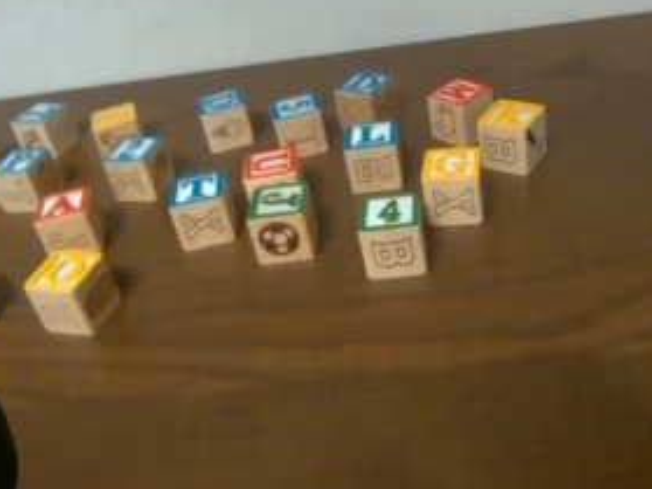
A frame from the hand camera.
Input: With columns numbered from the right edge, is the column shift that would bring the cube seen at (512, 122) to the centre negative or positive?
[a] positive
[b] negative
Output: a
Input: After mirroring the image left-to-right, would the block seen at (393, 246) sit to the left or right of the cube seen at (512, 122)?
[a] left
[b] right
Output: b
